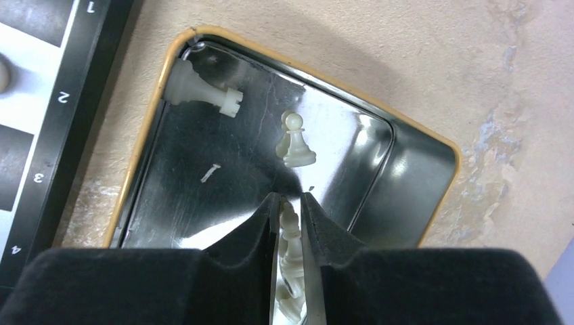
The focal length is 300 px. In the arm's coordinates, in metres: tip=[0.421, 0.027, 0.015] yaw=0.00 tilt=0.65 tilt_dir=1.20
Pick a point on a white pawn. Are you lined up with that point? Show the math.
White pawn: at (300, 157)
Where the gripper would land if lowered vertically: (286, 193)
Error right in the picture ≈ 0.004 m
Error up in the picture ≈ 0.022 m
Picture right, in the arm's axes = (cos(yaw), sin(yaw)) = (cos(0.00), sin(0.00)) = (1.000, 0.000)
Picture up, in the arm's axes = (-sin(yaw), cos(yaw)) = (0.000, 1.000)
Move = error right · picture right + error up · picture up = 0.004 · (1.000, 0.000) + 0.022 · (0.000, 1.000) = (0.004, 0.022) m
New position = tip + move = (0.421, 0.027) + (0.004, 0.022) = (0.425, 0.049) m
Length of the move = √(0.004² + 0.022²) = 0.022 m
Lined up (within 0.02 m)? 0.022 ≥ 0.02, so no
